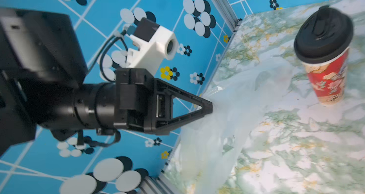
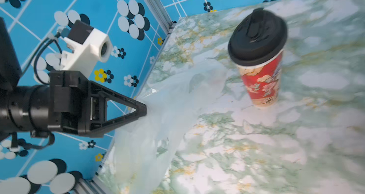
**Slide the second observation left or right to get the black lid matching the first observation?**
right

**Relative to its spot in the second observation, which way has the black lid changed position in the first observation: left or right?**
right

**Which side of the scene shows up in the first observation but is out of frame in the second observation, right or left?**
left

